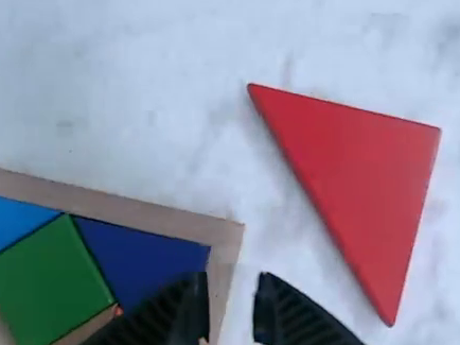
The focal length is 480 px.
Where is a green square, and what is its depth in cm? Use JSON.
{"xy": [46, 283], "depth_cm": 16.5}
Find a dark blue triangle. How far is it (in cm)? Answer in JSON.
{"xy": [137, 260], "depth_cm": 16.5}
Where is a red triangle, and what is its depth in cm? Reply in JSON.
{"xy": [360, 164], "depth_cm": 16.9}
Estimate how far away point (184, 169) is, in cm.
17.9
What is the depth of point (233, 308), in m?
0.171
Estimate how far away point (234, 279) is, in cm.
17.2
